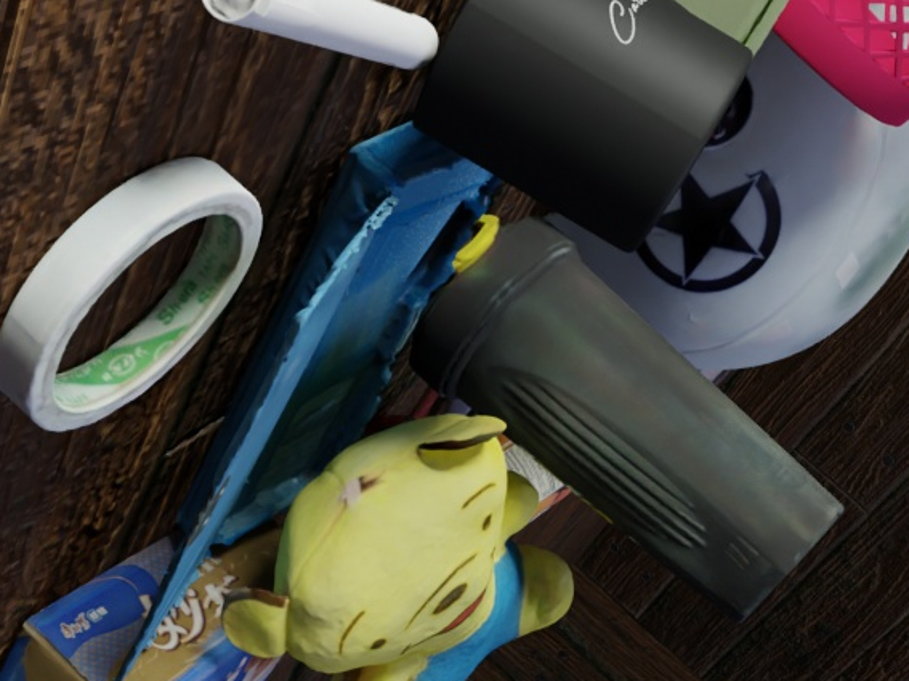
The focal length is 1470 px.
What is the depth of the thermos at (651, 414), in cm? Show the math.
Edges: (457, 275), (779, 583)
Physical size across the view ≈ 20.4 cm
Size in the image = √((779 − 457)² + (583 − 275)²) = 446 px
Distance from the camera = focal length × physical size ÷ size in the image = 1470 × 20.4 ÷ 446 = 67.2 cm
